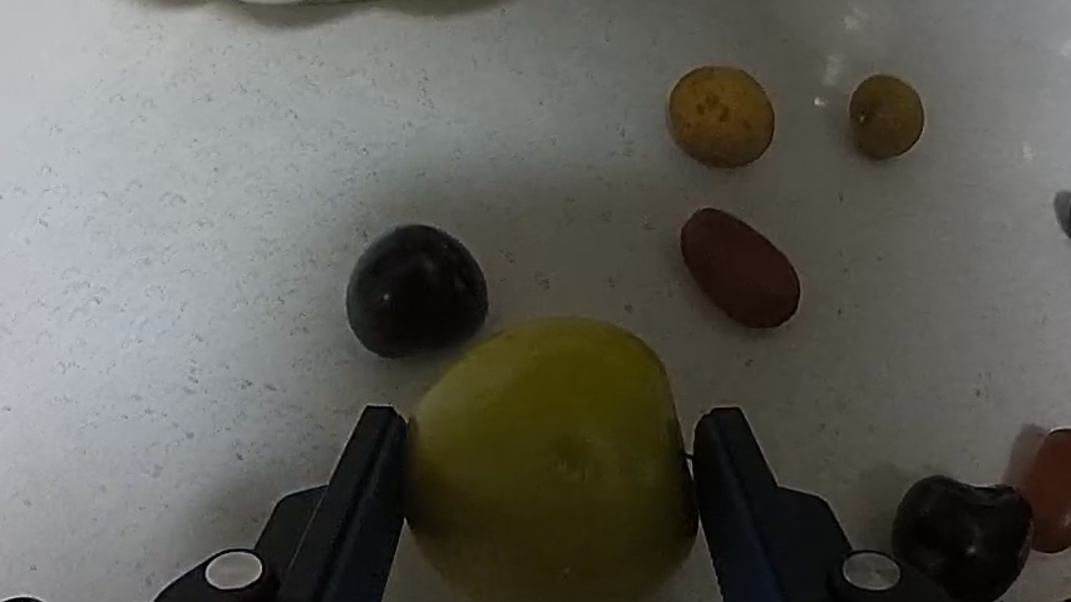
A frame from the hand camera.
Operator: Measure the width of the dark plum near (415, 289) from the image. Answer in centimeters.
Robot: About 2.9 centimeters.
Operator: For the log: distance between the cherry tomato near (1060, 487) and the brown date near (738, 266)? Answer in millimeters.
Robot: Roughly 89 millimeters in a straight line.
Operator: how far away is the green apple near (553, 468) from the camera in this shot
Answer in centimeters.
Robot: Around 9.5 centimeters.
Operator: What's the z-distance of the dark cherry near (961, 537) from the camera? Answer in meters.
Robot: The depth is 0.118 meters.
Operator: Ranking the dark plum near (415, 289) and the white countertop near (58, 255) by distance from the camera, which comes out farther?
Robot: The white countertop, it's more distant.
